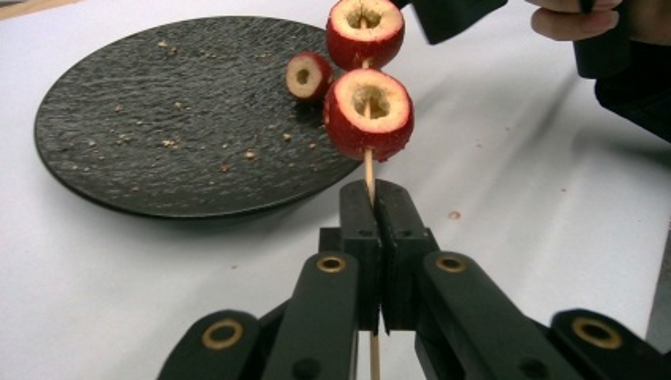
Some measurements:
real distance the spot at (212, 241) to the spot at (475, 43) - 300 millimetres
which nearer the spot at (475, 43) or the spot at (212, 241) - The spot at (212, 241)
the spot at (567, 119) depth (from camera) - 254 millimetres
